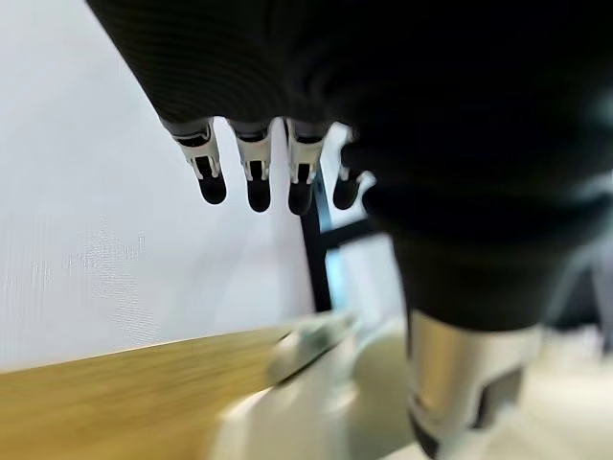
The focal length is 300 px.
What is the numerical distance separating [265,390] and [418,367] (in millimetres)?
156

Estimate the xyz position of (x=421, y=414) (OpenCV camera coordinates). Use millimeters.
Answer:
(32, 49, 88)

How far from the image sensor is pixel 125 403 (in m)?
0.158

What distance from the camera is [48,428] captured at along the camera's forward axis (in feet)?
0.443

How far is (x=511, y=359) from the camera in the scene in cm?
6.9

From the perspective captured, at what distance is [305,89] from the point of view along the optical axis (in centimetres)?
6.3

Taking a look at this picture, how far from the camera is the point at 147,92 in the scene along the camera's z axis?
0.077 m

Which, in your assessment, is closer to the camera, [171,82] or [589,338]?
[171,82]

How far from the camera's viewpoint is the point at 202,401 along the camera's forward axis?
18.2 centimetres

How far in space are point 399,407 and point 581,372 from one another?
11.2 cm

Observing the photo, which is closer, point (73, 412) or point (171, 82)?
point (171, 82)

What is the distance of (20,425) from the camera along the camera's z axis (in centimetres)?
13.0

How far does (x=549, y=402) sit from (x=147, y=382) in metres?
0.226

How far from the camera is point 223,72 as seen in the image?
6.7 centimetres

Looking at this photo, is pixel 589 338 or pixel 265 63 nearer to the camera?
pixel 265 63

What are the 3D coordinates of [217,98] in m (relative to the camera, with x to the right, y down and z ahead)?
(-0.024, -0.038, 0.075)

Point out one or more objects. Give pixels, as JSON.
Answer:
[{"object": "slipper", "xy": [317, 384]}]

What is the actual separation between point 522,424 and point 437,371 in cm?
13.5
